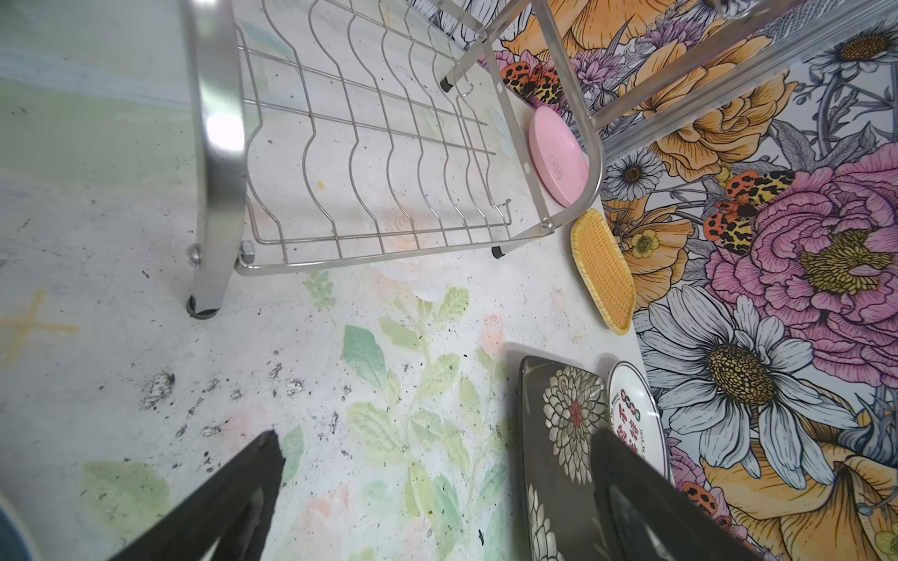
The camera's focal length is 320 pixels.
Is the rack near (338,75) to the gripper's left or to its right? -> Left
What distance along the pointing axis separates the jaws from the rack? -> 29.8 centimeters
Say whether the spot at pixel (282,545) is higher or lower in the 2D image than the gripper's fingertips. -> Lower
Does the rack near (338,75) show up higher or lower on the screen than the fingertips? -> Higher
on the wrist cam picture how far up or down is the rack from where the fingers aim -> Up: 10.9 centimeters
